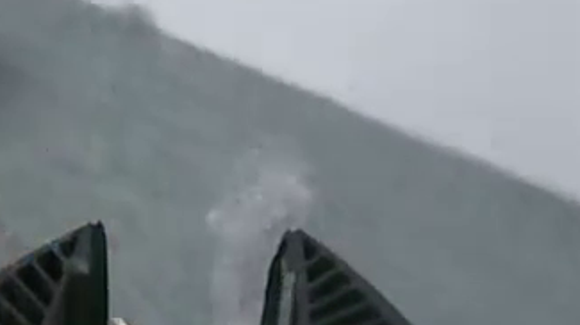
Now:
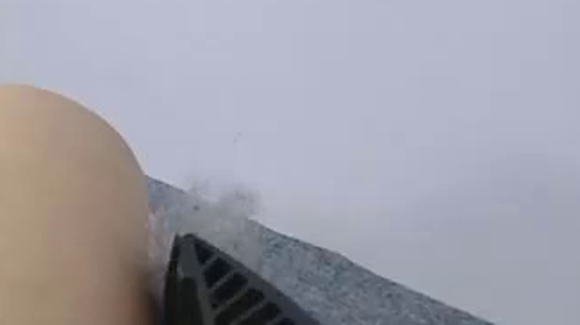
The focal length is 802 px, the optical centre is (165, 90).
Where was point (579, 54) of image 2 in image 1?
out of view
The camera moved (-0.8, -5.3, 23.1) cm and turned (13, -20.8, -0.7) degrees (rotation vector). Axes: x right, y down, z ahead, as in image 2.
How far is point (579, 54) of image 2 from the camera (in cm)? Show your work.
In image 1: out of view, so can't triangulate
Estimated depth ≈ 31.0 cm
